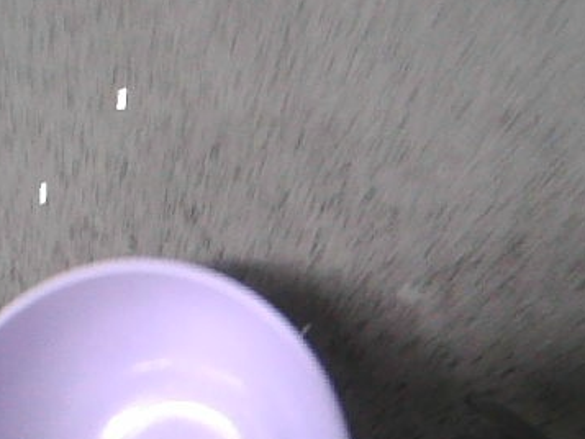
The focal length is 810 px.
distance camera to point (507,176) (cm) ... 28.5
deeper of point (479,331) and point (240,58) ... point (240,58)
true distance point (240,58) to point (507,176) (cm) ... 11.0
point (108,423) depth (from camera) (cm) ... 26.7
